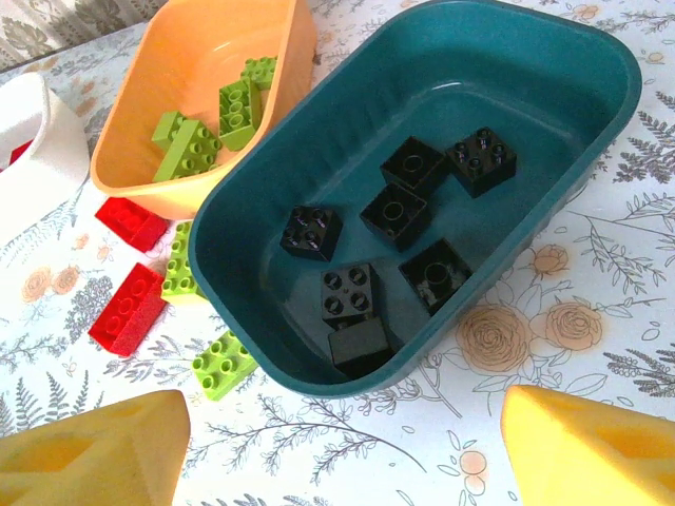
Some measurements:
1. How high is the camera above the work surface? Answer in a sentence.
The lens's height over the work surface is 240 millimetres.
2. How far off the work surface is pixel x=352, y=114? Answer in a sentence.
Pixel x=352, y=114 is 35 millimetres above the work surface.
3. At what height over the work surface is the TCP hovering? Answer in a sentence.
The fingertips are 146 millimetres off the work surface.
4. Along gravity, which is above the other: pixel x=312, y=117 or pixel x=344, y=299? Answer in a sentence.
Of pixel x=312, y=117 and pixel x=344, y=299, pixel x=312, y=117 is higher.
